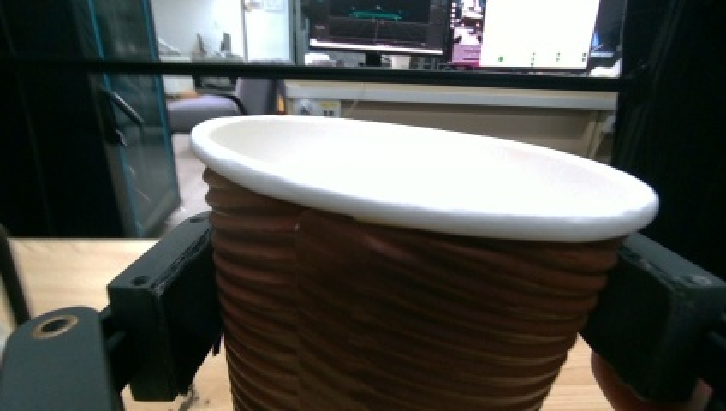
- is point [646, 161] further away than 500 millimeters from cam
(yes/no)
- Yes.
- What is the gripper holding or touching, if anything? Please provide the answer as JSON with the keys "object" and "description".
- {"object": "cup", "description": "brown ribbed exterior with a white rim"}
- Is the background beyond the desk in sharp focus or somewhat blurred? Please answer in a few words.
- Somewhat blurred.
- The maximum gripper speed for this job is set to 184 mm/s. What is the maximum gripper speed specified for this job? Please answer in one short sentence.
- The maximum gripper speed is 184 mm/s.
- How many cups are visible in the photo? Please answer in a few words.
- One cup.
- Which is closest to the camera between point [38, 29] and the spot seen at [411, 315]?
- The spot seen at [411, 315].
